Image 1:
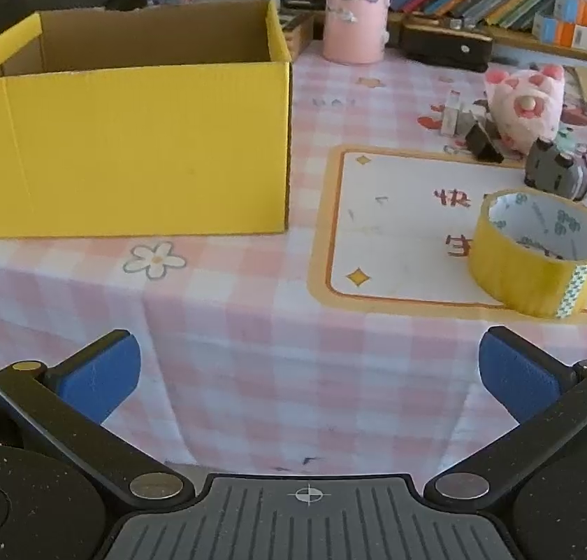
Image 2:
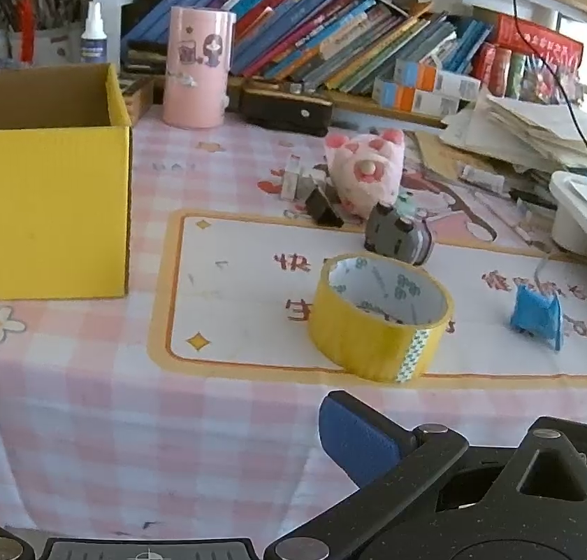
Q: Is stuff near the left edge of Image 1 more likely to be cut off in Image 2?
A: Yes.
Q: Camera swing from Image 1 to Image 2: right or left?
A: Right.
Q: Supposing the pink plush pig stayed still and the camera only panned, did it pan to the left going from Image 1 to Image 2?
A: No.
